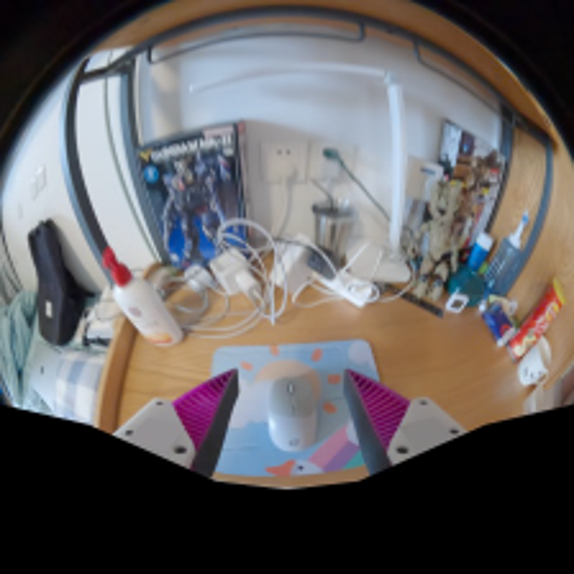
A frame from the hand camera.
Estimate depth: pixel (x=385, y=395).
0.109 meters
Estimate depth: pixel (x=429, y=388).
0.284 meters
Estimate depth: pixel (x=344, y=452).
0.233 meters
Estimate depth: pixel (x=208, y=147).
0.288 meters
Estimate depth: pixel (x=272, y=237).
0.512 meters
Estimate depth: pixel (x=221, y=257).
0.416 meters
